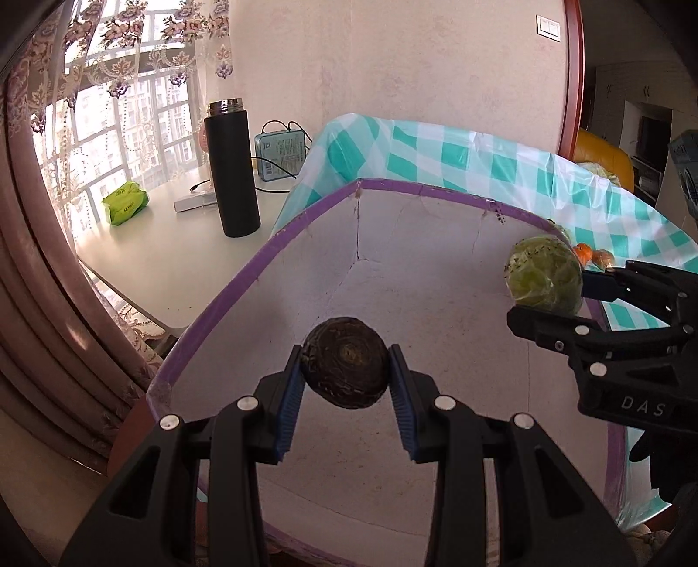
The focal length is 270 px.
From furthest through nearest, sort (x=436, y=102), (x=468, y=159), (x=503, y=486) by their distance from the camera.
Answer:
(x=436, y=102) → (x=468, y=159) → (x=503, y=486)

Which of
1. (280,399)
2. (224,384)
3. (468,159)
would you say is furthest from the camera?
(468,159)

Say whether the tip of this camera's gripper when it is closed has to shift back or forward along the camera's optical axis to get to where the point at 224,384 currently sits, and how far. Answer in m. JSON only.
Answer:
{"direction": "forward", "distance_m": 0.035}

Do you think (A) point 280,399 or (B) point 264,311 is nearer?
(A) point 280,399

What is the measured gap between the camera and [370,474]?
17.1 centimetres

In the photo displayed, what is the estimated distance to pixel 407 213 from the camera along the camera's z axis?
12.30 inches

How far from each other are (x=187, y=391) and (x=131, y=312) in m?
1.021

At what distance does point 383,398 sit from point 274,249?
0.516ft

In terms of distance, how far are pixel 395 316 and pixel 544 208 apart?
1.523 ft

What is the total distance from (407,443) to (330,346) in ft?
0.162

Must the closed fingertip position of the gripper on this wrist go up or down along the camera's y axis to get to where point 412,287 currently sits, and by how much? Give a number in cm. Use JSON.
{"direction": "up", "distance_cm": 3.4}

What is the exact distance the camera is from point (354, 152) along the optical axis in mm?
327

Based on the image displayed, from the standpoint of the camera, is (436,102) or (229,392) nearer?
(229,392)

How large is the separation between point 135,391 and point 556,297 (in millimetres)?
776

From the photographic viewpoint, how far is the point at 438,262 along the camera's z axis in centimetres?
33.4

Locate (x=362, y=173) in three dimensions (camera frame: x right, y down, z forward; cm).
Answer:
(2.0, -15.4, 34.5)

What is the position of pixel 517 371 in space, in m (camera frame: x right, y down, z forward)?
(0.177, 0.088, 0.230)

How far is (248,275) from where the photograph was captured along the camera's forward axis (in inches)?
7.02

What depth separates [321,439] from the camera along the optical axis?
0.637 feet

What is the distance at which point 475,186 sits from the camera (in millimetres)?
483

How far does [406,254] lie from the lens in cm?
34.5

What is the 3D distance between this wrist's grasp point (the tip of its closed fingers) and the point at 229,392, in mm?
106

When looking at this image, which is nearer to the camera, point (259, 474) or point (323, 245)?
point (259, 474)

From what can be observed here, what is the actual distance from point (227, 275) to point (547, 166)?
0.665 m

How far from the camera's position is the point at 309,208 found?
23.9 centimetres

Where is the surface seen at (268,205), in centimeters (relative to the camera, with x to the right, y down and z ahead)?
(-15.8, -16.1, 50.1)

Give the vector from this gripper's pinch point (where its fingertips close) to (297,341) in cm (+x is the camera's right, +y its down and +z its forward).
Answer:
(-5.0, 2.0, 13.2)
